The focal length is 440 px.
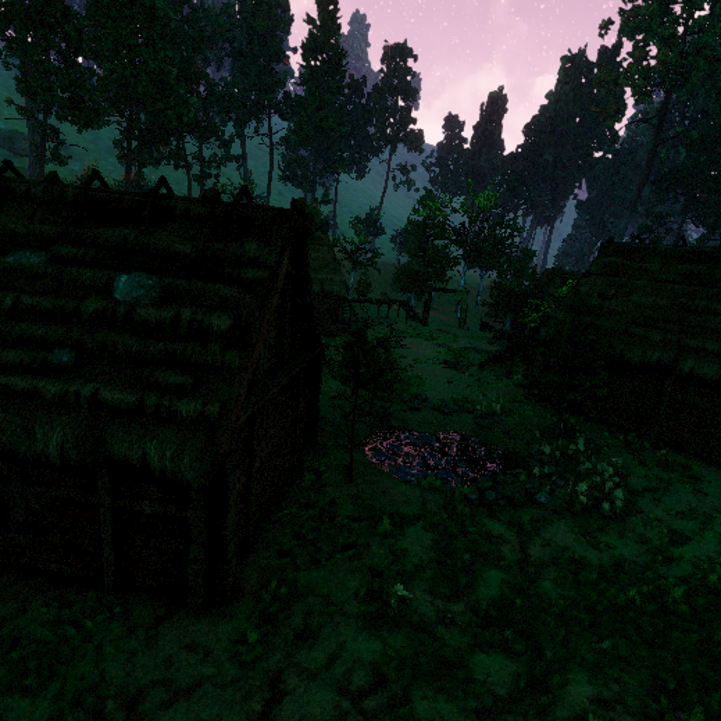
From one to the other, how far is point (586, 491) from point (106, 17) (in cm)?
5908

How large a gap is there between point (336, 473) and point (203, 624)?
7.04 meters

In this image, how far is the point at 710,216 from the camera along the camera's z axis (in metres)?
60.9

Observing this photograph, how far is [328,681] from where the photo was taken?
6.89 metres

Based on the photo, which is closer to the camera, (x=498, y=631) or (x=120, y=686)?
(x=120, y=686)

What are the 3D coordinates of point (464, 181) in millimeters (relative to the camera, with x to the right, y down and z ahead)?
(18001, -30377, 77305)

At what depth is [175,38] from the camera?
50805mm

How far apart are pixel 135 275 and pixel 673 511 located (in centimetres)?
1605

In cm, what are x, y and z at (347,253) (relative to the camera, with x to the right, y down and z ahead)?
(-125, -1169, 4993)

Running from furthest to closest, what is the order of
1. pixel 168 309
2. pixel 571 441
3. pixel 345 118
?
1. pixel 345 118
2. pixel 571 441
3. pixel 168 309

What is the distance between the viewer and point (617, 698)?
6501mm

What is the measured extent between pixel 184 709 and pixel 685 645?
846 cm

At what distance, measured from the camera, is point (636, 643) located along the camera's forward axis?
7.68 metres

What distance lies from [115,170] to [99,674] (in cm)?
8699

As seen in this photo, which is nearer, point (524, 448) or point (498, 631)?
point (498, 631)

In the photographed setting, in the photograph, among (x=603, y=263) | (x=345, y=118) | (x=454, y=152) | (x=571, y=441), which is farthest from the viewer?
(x=454, y=152)

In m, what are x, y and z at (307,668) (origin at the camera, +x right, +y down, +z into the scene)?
(-0.87, 5.16, 7.18)

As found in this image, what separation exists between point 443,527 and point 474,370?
15.8m

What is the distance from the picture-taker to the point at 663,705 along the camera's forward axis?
20.0 feet

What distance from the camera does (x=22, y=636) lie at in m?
7.60

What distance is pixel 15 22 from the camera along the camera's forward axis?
38733mm

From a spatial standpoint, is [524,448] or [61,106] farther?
[61,106]

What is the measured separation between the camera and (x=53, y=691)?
22.1 feet
